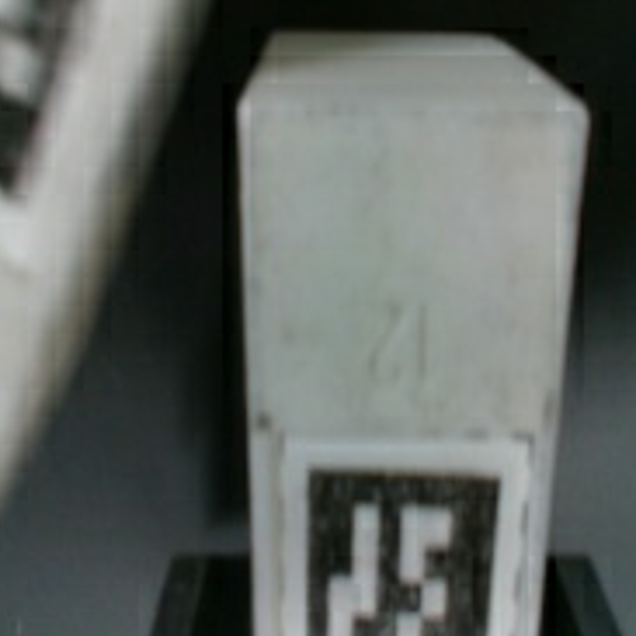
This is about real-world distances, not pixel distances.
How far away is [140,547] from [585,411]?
0.076 meters

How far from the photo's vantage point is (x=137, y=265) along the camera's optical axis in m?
0.084

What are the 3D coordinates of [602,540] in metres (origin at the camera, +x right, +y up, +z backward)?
(0.051, -0.023, -0.098)

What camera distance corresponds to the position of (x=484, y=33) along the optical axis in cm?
7.9

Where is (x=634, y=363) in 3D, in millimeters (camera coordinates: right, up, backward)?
(53, -4, -91)

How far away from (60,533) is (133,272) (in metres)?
0.029

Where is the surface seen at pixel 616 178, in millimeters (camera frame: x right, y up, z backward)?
(47, 12, -85)

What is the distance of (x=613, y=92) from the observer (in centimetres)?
8.2

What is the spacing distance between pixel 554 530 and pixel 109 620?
0.078 m

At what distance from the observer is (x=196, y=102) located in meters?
0.079

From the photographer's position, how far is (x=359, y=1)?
78mm

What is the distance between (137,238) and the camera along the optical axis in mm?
83

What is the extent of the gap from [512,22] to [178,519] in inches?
2.71

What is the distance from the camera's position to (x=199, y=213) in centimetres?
8.3

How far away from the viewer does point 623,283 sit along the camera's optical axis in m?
0.088

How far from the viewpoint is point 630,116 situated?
8.3 cm
